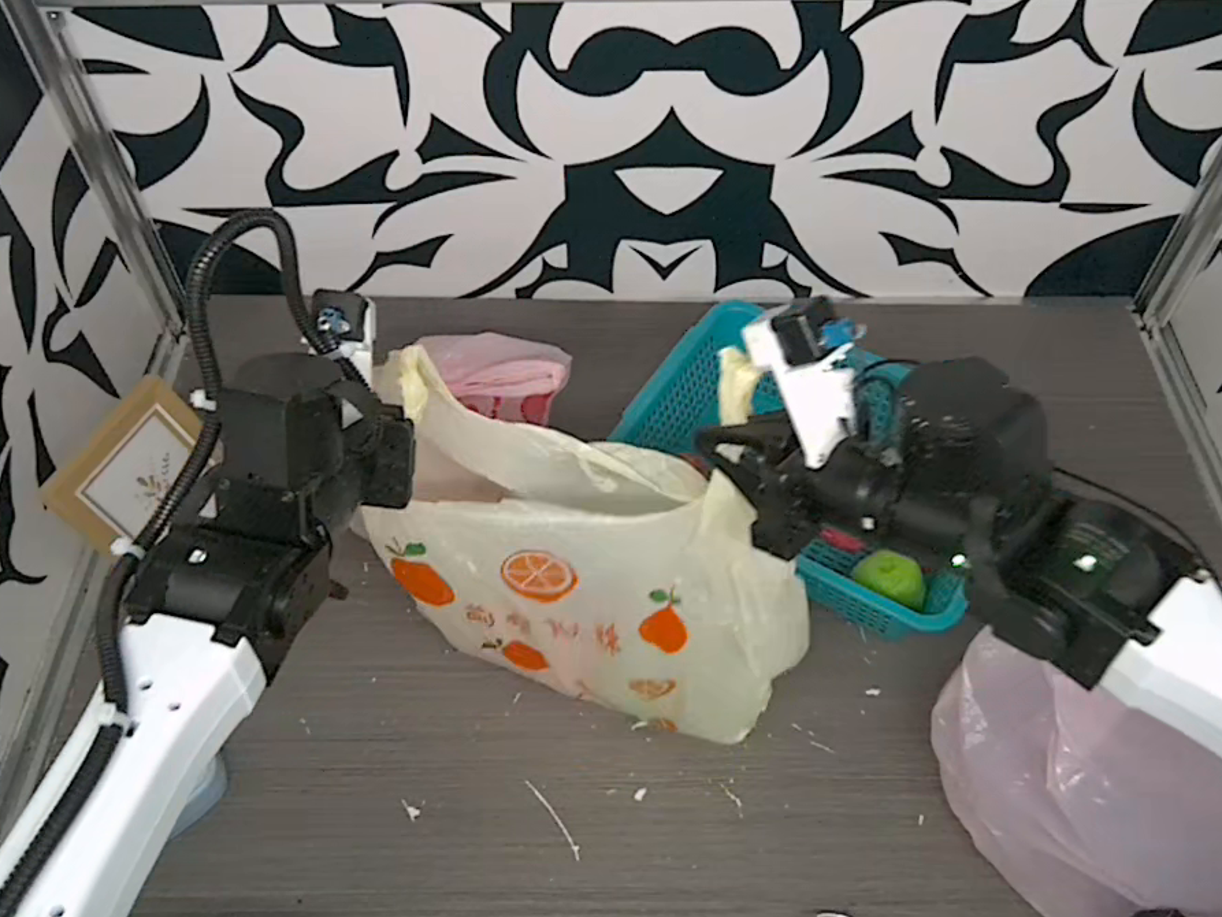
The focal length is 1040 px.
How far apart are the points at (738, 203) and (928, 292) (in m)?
0.279
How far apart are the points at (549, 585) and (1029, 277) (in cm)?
79.1
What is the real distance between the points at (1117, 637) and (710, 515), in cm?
27.2
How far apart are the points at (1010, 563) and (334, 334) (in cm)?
41.0
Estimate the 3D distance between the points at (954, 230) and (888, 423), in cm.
74.9
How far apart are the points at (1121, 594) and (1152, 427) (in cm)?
73.0
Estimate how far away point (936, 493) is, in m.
0.533
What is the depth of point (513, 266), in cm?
122.6
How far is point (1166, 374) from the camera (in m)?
1.235
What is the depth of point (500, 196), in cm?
114.2
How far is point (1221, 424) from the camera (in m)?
1.175
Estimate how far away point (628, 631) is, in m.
0.776
